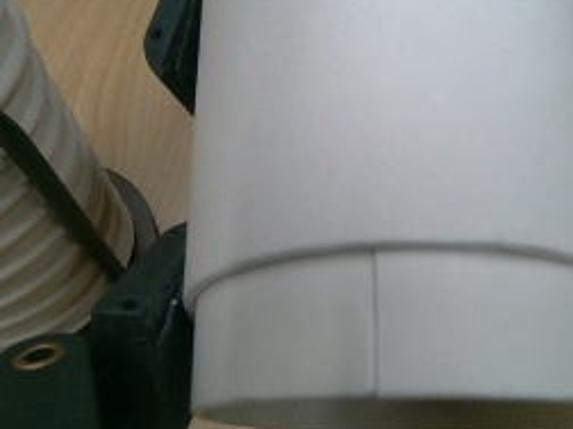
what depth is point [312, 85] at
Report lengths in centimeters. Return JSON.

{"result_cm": 6.2}

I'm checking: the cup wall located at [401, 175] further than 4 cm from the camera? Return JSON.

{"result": true}

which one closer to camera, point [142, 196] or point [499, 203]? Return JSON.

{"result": "point [499, 203]"}

